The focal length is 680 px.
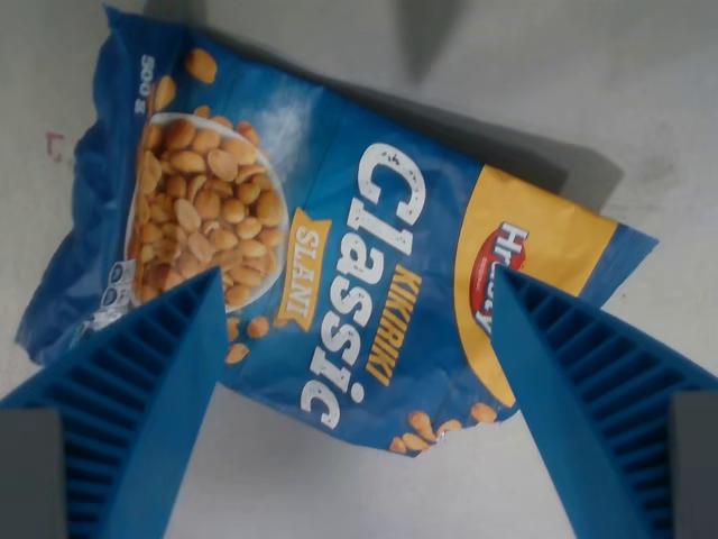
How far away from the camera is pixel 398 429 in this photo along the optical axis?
0.30 meters

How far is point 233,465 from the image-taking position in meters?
0.34

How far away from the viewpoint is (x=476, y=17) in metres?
0.26

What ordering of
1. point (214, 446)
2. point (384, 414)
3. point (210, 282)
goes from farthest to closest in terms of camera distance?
point (214, 446) > point (384, 414) > point (210, 282)

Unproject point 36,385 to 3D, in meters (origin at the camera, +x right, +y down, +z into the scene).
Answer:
(-0.049, 0.016, 0.102)

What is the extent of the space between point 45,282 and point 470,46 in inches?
7.40

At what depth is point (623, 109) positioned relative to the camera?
0.28 m

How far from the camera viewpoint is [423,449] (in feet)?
0.99

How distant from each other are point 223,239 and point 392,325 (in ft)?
0.26

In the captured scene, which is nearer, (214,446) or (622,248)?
(622,248)

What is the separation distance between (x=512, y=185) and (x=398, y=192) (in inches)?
1.71

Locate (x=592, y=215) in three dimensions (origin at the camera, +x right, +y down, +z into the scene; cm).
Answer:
(8.8, -2.4, 26.0)

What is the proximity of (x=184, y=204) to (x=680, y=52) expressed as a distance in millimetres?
205

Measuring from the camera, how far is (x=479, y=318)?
0.910 ft

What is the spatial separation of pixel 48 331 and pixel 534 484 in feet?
0.79

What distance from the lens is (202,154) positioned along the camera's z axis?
0.880ft

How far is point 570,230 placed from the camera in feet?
0.86

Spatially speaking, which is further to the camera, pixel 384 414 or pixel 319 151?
pixel 384 414

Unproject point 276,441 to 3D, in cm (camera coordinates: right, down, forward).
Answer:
(-4.2, 8.1, 33.5)

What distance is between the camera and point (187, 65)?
257mm

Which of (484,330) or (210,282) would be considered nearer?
(210,282)

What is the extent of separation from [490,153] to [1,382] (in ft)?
0.81

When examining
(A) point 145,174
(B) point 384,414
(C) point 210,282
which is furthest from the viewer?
(B) point 384,414
